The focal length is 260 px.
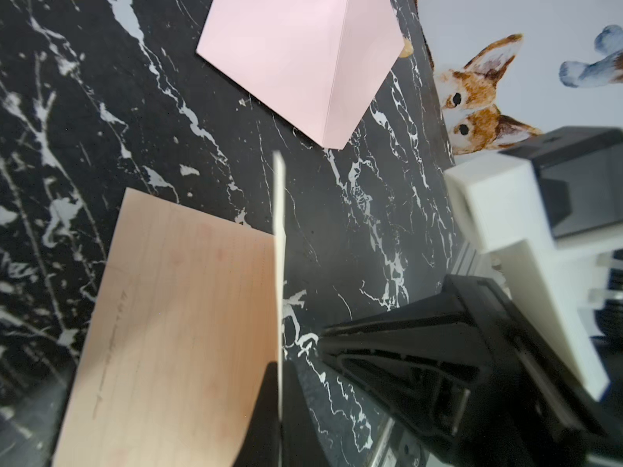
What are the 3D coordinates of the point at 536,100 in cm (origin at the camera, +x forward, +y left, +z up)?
(38.3, -29.8, 16.7)

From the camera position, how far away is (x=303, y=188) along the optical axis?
0.666ft

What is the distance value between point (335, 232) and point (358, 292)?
0.198 feet

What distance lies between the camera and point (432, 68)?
41.9 cm

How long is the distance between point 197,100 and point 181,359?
0.447 feet

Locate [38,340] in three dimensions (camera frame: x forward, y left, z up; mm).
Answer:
(95, 111, -41)

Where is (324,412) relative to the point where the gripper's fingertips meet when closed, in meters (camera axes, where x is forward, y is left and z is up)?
(0.117, -0.020, -0.085)

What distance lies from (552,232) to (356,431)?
0.740 ft

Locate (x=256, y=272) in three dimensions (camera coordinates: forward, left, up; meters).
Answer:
(0.170, 0.037, -0.024)

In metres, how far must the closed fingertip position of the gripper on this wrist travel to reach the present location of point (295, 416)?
0.028

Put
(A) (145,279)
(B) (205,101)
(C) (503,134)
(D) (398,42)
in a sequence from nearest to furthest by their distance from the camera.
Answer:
(A) (145,279)
(B) (205,101)
(D) (398,42)
(C) (503,134)

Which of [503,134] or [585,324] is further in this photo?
[503,134]

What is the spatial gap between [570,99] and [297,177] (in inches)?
15.50

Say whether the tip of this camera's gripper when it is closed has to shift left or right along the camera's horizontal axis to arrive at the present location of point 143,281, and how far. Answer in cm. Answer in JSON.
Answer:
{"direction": "left", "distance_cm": 7.3}

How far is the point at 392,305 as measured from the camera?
29.2 cm

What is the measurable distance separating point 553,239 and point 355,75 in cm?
19.5

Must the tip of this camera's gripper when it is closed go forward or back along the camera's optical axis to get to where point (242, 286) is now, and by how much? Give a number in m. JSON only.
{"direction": "forward", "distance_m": 0.066}

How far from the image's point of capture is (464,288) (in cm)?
15.8

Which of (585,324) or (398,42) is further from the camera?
(398,42)

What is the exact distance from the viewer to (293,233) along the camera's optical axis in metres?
0.195

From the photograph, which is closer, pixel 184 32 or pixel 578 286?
pixel 578 286

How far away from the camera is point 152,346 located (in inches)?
4.90

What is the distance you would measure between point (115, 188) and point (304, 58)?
0.169m

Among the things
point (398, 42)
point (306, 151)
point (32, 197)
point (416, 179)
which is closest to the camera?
point (32, 197)

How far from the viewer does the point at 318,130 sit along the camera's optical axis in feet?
0.703

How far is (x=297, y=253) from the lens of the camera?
19.7 cm

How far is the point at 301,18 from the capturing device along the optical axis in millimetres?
207
